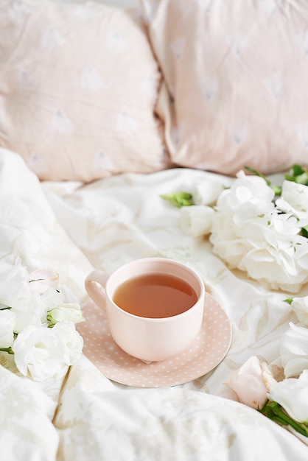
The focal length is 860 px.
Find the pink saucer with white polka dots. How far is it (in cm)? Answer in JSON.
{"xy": [157, 370], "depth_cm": 84.0}
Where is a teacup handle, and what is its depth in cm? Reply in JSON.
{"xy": [96, 289], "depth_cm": 86.3}
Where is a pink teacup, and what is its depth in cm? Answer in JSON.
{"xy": [151, 306], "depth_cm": 85.1}
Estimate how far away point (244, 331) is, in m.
0.891
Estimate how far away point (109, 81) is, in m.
1.095
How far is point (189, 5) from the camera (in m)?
1.103
